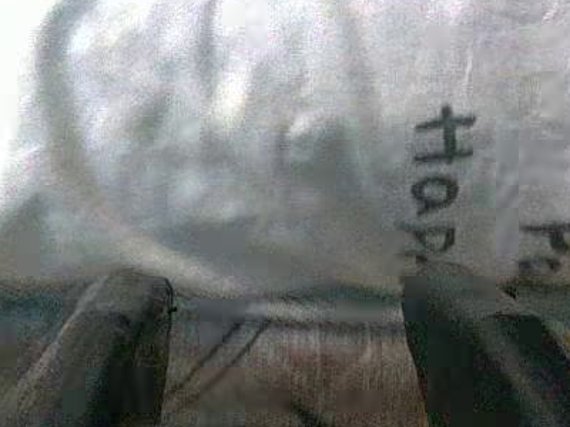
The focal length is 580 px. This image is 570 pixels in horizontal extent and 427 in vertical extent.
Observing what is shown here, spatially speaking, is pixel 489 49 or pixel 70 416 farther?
pixel 489 49

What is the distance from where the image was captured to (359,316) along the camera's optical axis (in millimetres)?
235

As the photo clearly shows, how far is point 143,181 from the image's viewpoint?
7.63 inches

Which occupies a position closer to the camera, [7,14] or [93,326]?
[93,326]

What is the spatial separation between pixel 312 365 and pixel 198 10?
145 mm

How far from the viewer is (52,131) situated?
188 millimetres

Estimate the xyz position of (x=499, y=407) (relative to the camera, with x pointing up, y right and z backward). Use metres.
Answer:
(-0.022, 0.025, -0.067)

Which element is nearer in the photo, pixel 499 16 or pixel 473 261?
pixel 499 16

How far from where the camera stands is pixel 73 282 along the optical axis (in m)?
0.208

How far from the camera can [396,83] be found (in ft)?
0.588

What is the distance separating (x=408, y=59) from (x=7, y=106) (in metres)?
0.129

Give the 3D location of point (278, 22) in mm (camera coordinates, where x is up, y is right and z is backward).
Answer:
(58, -2, -182)

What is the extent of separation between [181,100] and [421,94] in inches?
2.92

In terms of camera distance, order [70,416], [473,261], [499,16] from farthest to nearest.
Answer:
[473,261] → [499,16] → [70,416]

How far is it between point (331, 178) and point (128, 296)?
122 millimetres

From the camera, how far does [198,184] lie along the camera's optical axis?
19.5 centimetres

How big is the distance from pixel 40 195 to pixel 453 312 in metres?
0.152

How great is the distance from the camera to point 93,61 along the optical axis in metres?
0.187

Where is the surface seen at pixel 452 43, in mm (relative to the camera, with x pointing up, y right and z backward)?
(49, 48, -176)

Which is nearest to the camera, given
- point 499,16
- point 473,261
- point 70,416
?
point 70,416

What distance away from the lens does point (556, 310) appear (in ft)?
0.806

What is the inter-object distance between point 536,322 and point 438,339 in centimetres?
1.6

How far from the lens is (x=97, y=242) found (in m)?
0.199
